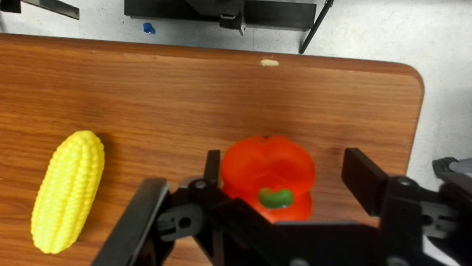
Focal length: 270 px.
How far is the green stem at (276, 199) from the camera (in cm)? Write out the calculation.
Actual size ≈ 1.6 cm
Opposite edges: (259, 198), (293, 200)
Apparent size = √((293 - 259)² + (200 - 198)²) = 34 px
Distance = focal length · actual size / apparent size = 270 · 1.6 / 34 = 12.7 cm
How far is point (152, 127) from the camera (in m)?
0.190
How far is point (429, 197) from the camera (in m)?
0.115
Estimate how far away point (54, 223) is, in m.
0.177
